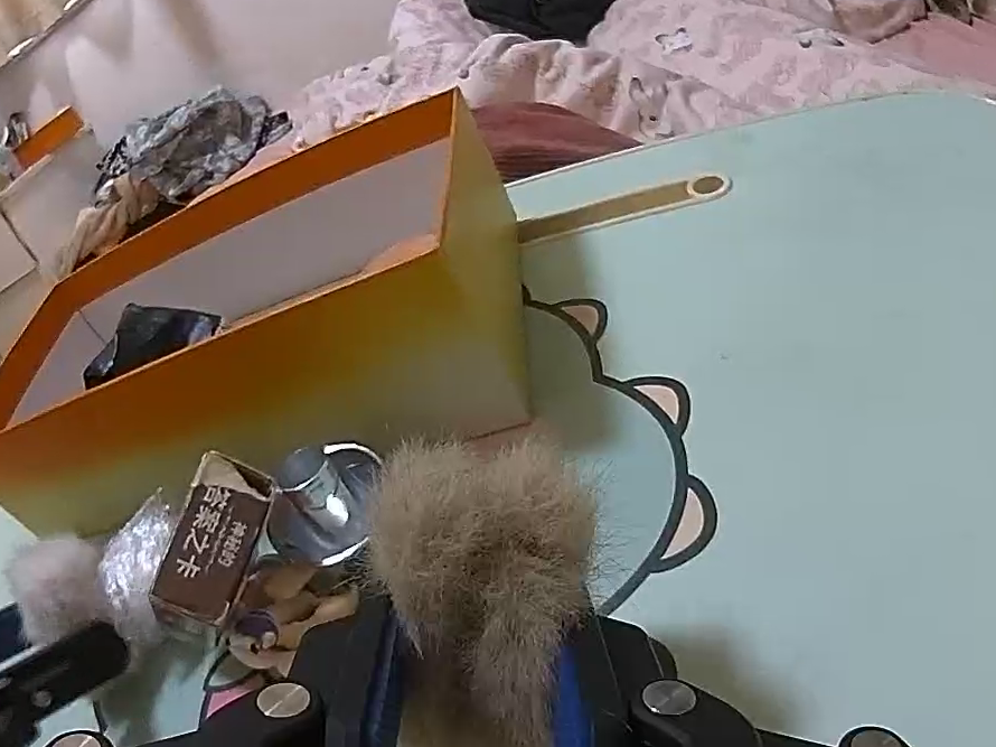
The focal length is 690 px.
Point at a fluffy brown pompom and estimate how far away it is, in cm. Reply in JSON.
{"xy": [488, 595], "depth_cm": 9.3}
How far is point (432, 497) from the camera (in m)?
0.105
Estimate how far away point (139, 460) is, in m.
0.222
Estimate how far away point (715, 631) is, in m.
0.139
